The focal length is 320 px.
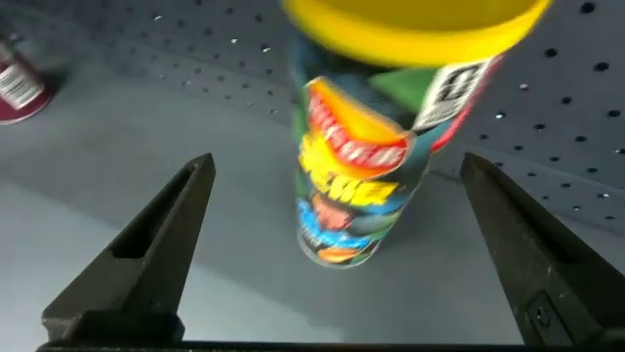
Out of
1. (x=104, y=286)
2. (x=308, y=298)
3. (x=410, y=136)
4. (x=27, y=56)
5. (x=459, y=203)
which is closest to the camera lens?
(x=104, y=286)

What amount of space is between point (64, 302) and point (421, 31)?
3.81 inches

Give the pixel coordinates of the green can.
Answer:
(356, 186)

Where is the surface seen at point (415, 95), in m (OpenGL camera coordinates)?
(0.028, 0.023, -0.089)

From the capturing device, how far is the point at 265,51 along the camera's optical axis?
254 mm

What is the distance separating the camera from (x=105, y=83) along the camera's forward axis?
1.129ft

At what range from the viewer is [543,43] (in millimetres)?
174

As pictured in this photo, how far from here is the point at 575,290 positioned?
6.9 centimetres

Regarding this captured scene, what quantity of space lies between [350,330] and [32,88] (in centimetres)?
36.3

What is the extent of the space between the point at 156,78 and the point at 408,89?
1.065 ft

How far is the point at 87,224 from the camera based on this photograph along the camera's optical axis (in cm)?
26.1

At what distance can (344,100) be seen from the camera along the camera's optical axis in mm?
98

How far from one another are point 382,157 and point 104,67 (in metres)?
0.37

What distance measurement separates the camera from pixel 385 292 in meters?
0.24

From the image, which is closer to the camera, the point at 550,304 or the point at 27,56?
the point at 550,304

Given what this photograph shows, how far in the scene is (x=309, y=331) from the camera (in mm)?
227

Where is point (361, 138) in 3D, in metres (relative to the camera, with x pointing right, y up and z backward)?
(0.016, 0.013, -0.108)

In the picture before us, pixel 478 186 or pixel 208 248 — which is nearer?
pixel 478 186
